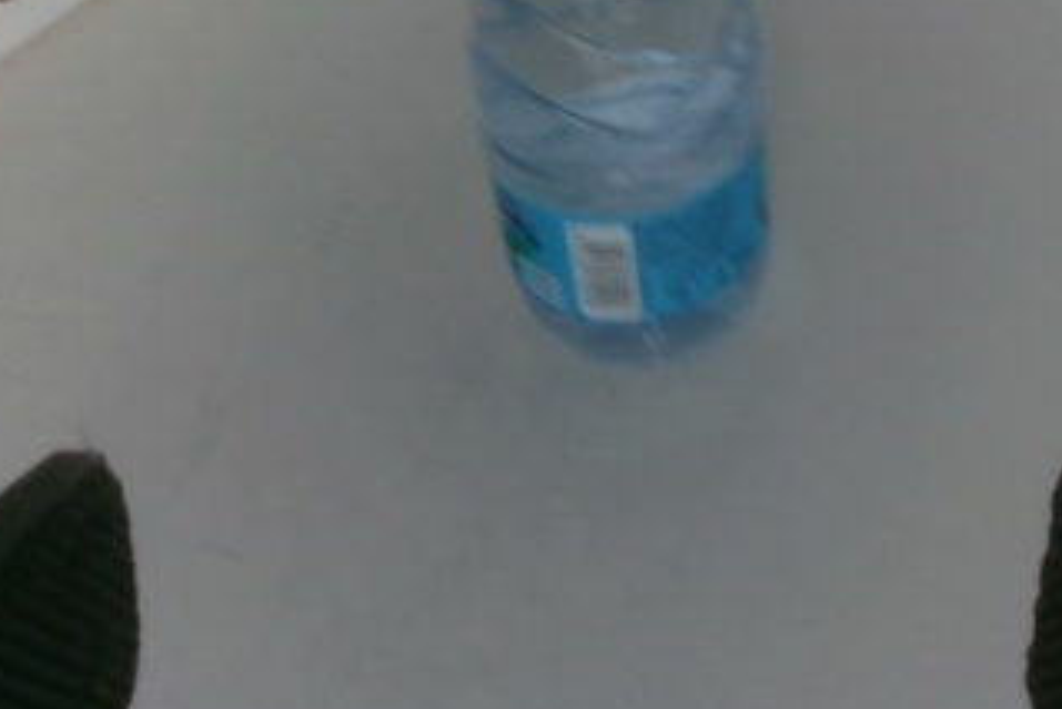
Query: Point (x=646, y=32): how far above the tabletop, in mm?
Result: 106
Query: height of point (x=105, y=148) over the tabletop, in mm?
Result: 0
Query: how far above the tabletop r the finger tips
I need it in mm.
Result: 191
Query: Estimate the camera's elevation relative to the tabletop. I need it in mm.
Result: 294
